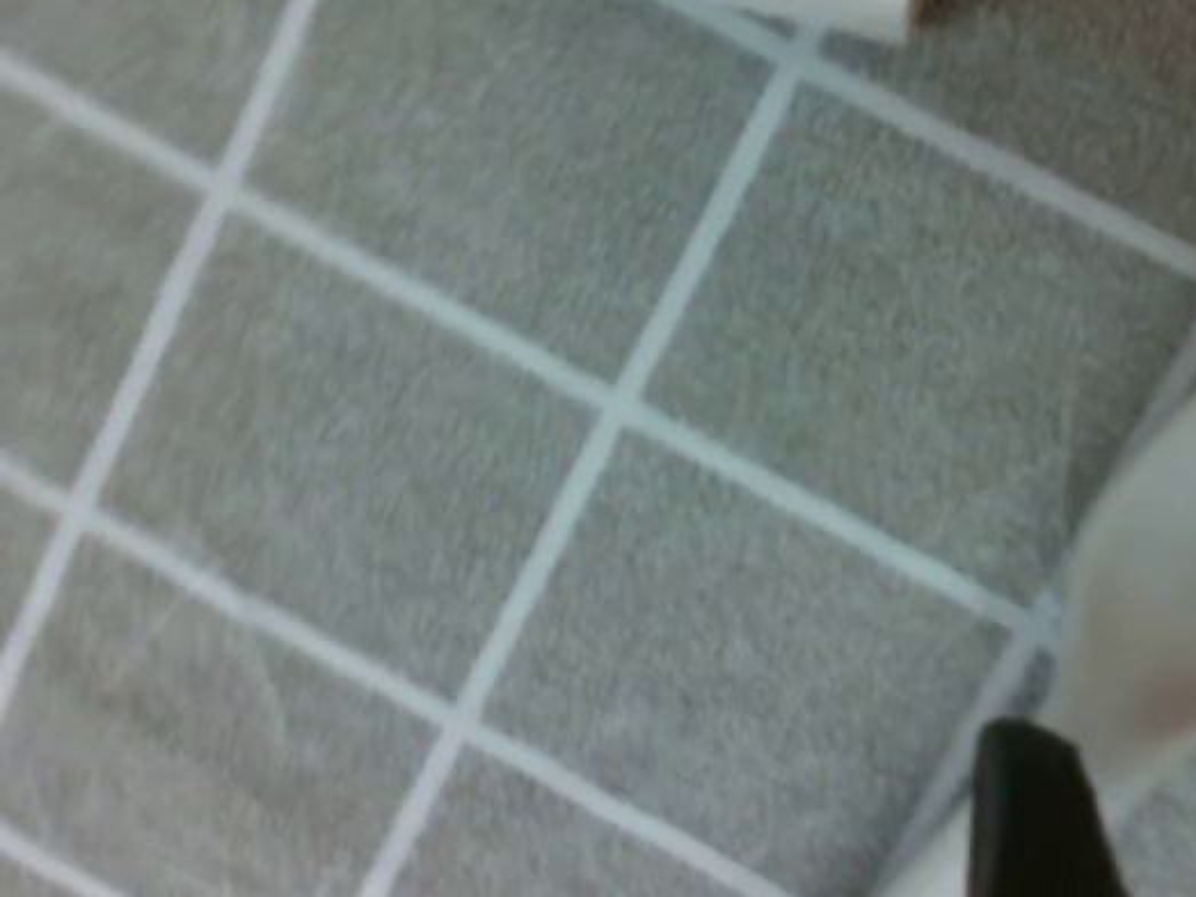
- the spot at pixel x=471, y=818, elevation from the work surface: 0.0 cm
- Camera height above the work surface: 14.7 cm
